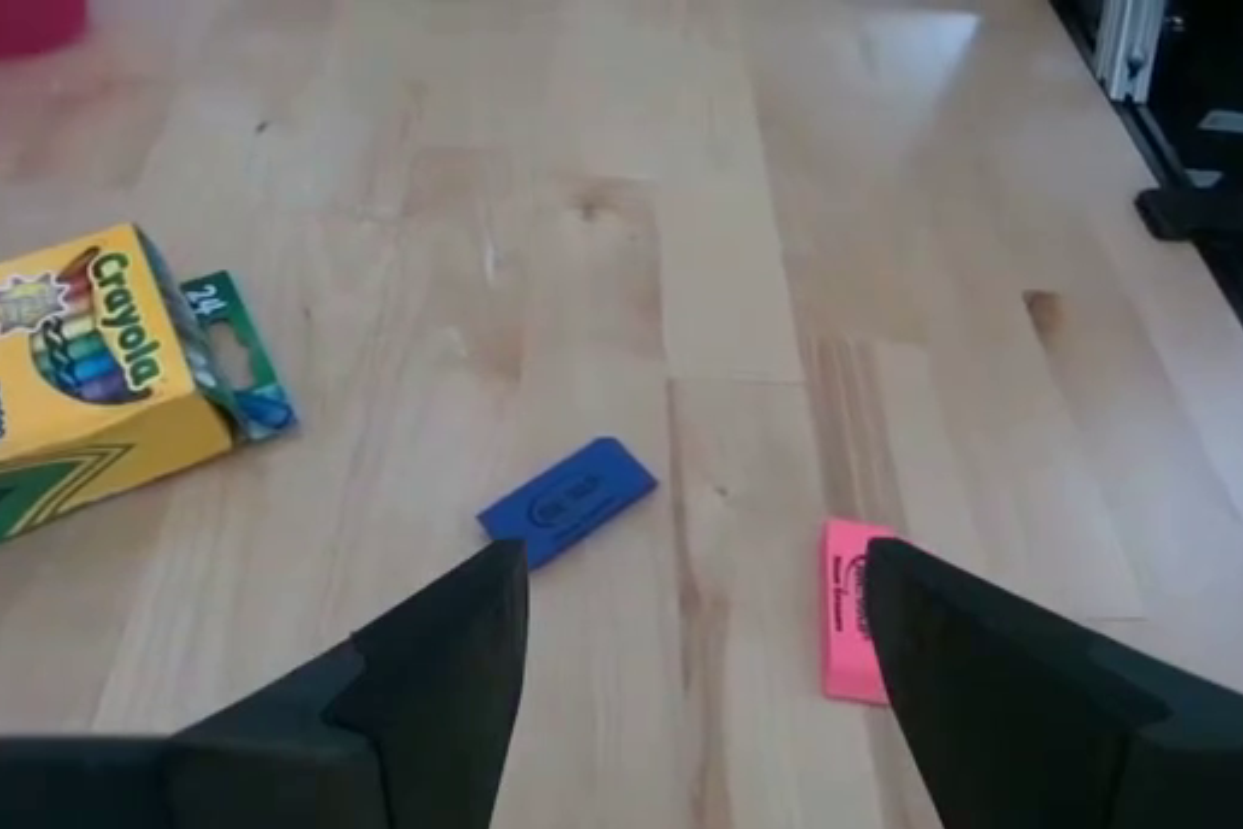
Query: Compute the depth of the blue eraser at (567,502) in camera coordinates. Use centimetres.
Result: 21.8cm
